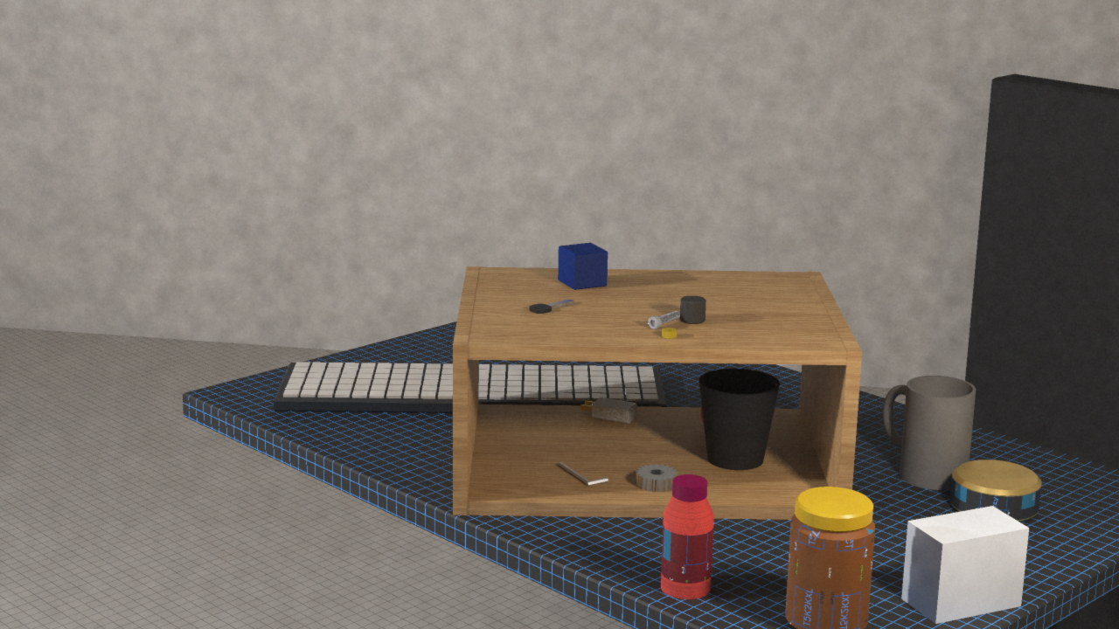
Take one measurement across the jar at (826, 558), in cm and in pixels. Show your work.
Physical size: about 6.7 cm
Edge pixels: (788, 556), (871, 561)
Size in the image = sqrt((871 - 788)^2 + (561 - 556)^2) = 83 px
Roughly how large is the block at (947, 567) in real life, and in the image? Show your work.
Physical size: about 10.4 cm
Edge pixels: (904, 575), (1026, 553)
Size in the image = sqrt((1026 - 904)^2 + (575 - 553)^2) = 124 px
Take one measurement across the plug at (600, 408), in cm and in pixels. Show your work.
Physical size: about 6.4 cm
Edge pixels: (580, 405), (637, 414)
Size in the image = sqrt((637 - 580)^2 + (414 - 405)^2) = 58 px
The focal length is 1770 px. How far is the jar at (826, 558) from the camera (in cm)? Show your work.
Distance = focal length * physical size / size in the image = 1770 * 6.7 / 83 = 142.9 cm
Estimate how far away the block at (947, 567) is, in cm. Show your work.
Distance = focal length * physical size / size in the image = 1770 * 10.4 / 124 = 148.5 cm
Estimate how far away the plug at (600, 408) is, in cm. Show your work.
Distance = focal length * physical size / size in the image = 1770 * 6.4 / 58 = 195.3 cm
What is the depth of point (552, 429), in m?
1.872
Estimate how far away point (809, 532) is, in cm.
143.4
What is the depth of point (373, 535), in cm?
357.9
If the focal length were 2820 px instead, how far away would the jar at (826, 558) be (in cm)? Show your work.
Distance = focal length * physical size / size in the image = 2820 * 6.7 / 83 = 227.6 cm
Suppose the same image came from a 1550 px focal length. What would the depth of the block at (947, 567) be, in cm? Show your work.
Distance = focal length * physical size / size in the image = 1550 * 10.4 / 124 = 130.0 cm
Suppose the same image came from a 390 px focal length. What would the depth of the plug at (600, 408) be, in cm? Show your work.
Distance = focal length * physical size / size in the image = 390 * 6.4 / 58 = 43.0 cm
